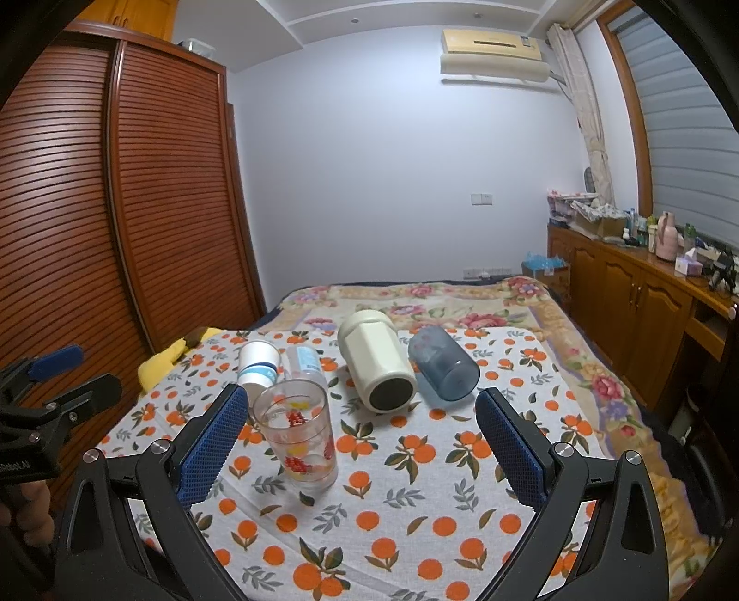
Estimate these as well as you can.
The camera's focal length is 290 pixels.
Please verify whether the lens is less than 0.4 metres from the spot at pixel [145, 246].

no

Please verify whether the lens is less than 2.9 metres from the spot at pixel [315, 314].

yes

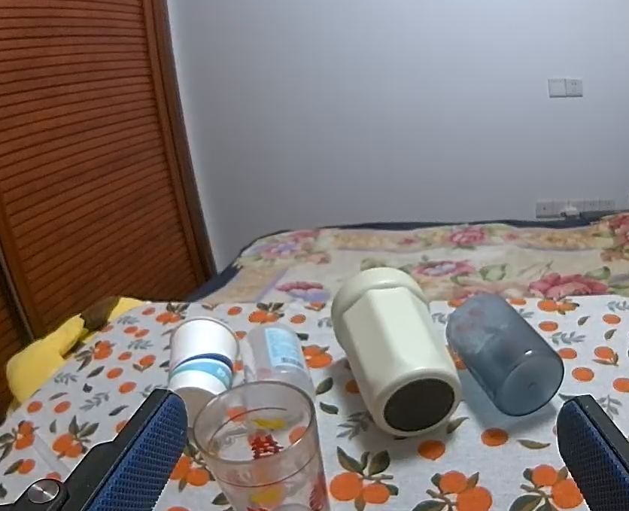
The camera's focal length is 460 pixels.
Please verify whether the lens is less than 3 metres from the spot at pixel [524, 56].

yes

Please verify whether the lens is less than 0.9 metres from the spot at pixel [235, 68].

no

